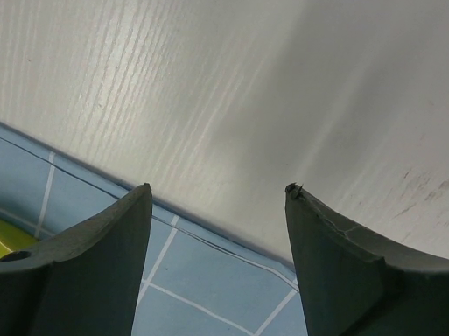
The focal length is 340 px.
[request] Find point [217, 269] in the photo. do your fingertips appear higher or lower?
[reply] The fingertips are higher in the photo.
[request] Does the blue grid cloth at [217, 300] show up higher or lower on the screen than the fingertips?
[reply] In the frame, the blue grid cloth at [217, 300] appears lower than the fingertips.
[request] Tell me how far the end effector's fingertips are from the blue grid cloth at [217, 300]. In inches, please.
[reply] Estimated at 4.4 in.
